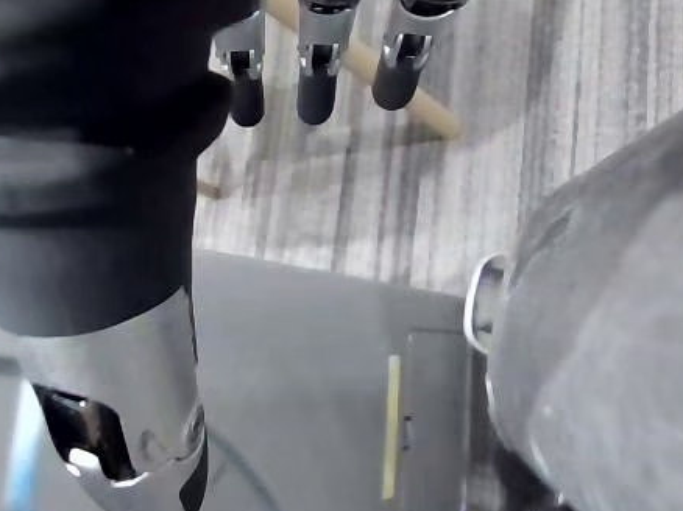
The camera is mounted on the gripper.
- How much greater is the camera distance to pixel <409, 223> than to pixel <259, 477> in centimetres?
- 45.1 cm
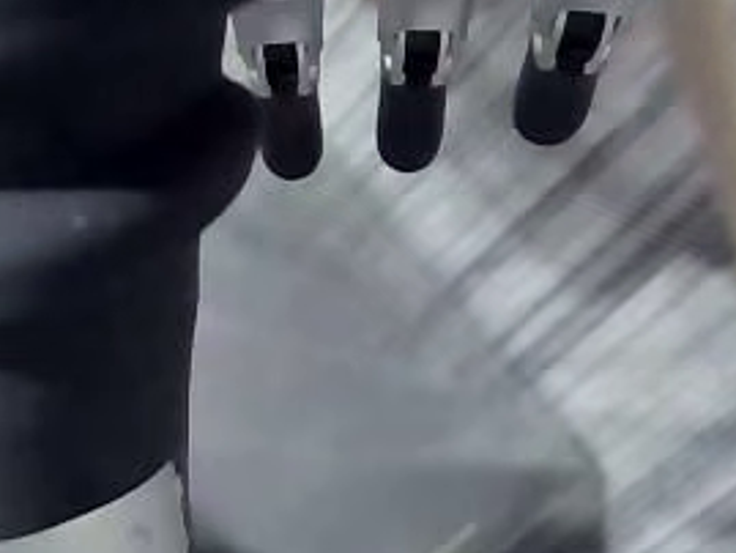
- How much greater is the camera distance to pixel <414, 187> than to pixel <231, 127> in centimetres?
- 69.0 cm
